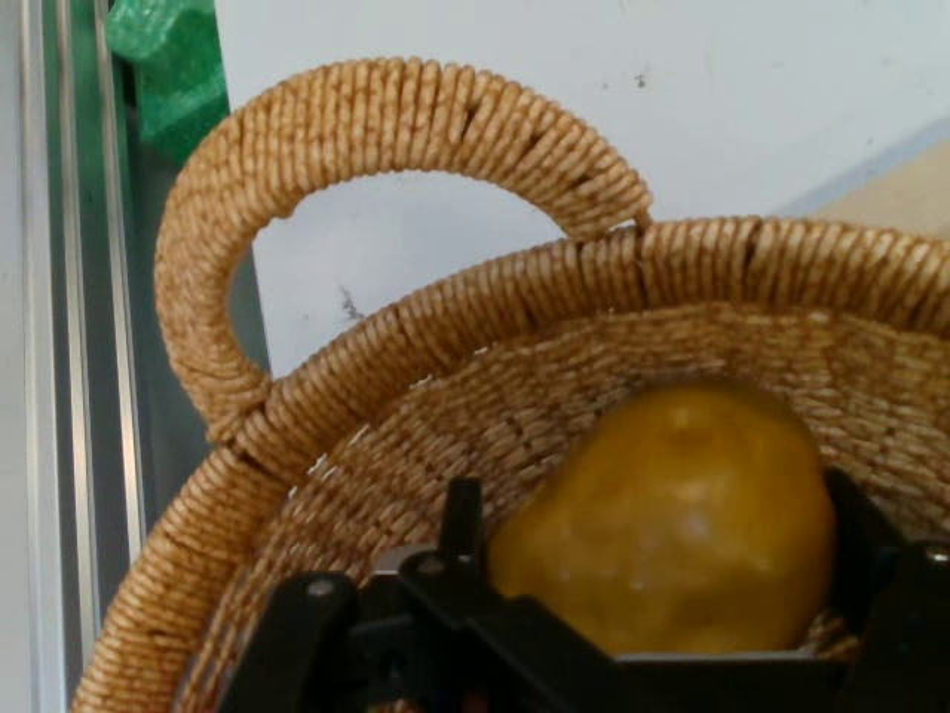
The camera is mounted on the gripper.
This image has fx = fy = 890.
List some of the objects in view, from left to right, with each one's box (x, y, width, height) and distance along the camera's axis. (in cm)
woven wicker basket: [74, 59, 876, 653], 20.5 cm
green plastic object: [105, 0, 124, 162], 51.1 cm

